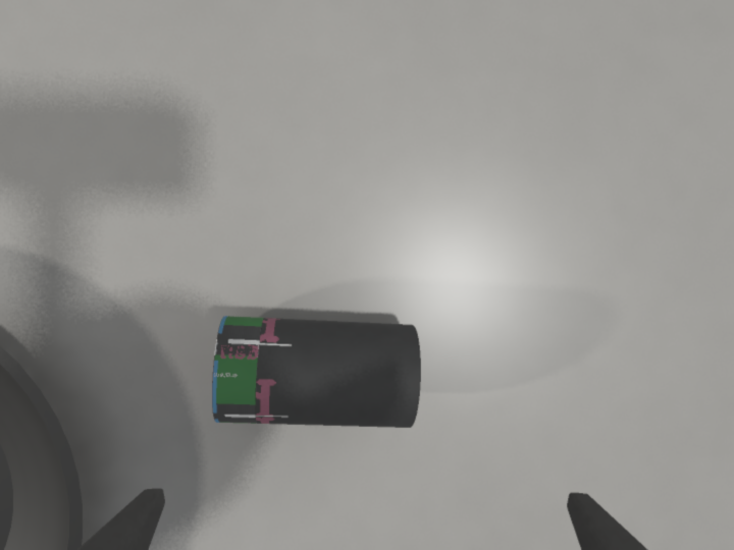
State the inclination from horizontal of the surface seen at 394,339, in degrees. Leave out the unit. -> 55
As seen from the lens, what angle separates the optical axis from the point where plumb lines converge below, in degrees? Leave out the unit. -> 7
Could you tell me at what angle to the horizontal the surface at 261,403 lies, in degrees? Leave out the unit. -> 23
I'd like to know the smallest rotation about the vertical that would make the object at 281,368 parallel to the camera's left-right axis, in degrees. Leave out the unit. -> 4
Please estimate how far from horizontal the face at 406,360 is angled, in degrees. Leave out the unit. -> 30
